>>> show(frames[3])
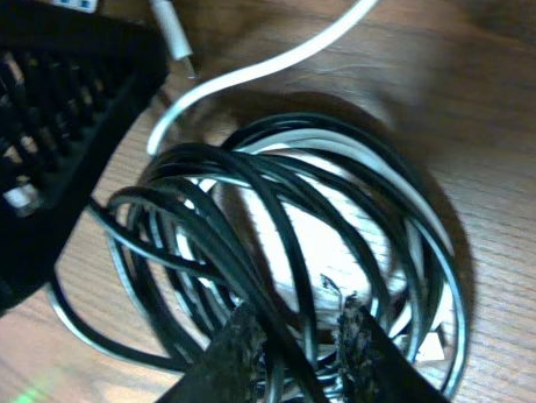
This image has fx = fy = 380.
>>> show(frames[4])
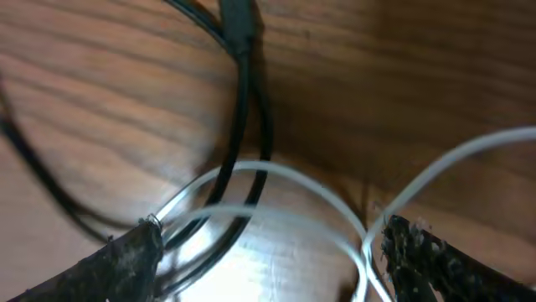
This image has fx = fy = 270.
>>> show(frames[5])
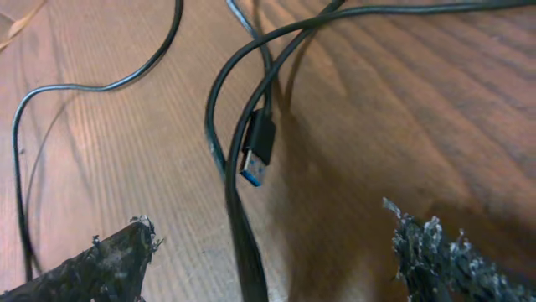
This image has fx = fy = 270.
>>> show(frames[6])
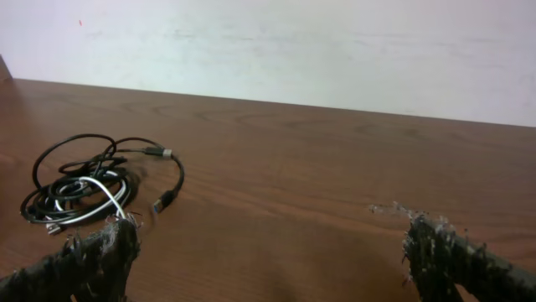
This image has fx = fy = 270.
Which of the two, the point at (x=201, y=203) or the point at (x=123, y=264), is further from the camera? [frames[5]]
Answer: The point at (x=201, y=203).
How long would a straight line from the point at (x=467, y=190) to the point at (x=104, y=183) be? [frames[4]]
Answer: 0.166 meters.
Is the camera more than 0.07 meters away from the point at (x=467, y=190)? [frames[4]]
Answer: Yes.
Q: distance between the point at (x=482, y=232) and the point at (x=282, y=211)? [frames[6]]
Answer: 0.224 meters.
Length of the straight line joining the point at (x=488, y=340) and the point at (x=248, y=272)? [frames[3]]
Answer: 0.090 meters.
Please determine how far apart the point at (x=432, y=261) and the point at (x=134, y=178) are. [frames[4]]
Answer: 0.121 meters.
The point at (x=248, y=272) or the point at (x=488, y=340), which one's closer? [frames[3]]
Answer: The point at (x=248, y=272).
